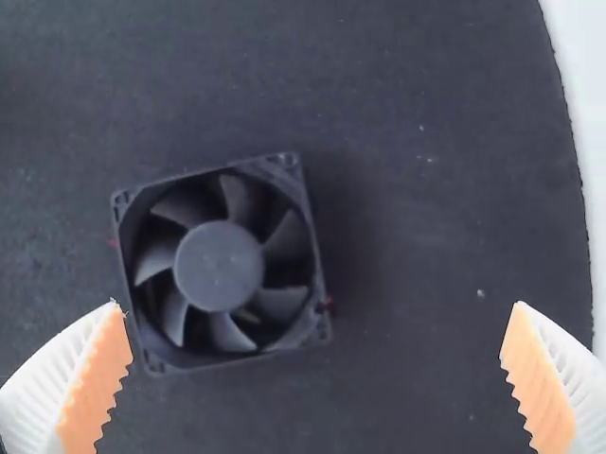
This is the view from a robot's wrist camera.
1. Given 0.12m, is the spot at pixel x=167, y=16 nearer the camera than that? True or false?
False.
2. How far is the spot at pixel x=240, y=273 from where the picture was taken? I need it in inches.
9.4in from the camera.
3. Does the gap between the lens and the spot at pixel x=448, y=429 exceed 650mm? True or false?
False.
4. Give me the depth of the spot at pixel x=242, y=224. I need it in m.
I'd say 0.244m.
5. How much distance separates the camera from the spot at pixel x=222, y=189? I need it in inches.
About 9.6in from the camera.
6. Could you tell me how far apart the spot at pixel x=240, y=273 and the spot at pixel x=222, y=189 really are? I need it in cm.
About 4.1cm, straight-line.
